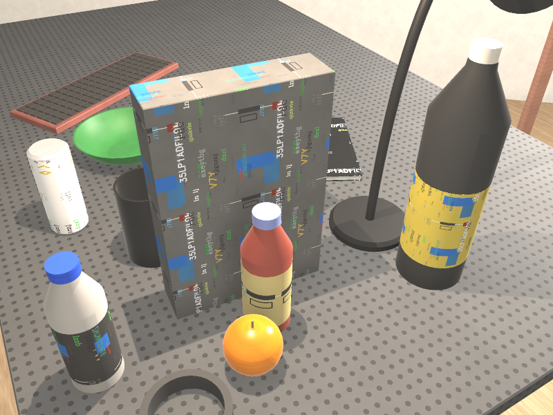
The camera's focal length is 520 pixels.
checking depth order, the keyboard at (92,93) or point (485,102) nearer the camera? Tell me briefly.
Answer: Looks like point (485,102).
Depth to point (291,220), please. Tell me briefly.
Answer: 62.2 cm, roughly.
Estimate the distance from the camera to the bottle at (267,267). Tell me briefly.
Answer: 54.5 cm.
How far does the can at (58,185) lie from the point of view of this shot? Tell me briefly.
Answer: Maybe 69.9 cm.
Let me know the depth of point (242,411). Tell me briefly.
Answer: 54.0 cm from the camera.
Report the depth value at point (213,81). Tell me briefly.
Answer: Around 50.4 cm.
Is point (231,343) nearer to the camera than point (14,296), or the other way round? Answer in a sentence.
Answer: Point (231,343) sits closer.
How far does point (442,146) lie from the point of view of this shot? Tell me briefly.
Answer: Roughly 55.8 cm from the viewpoint.
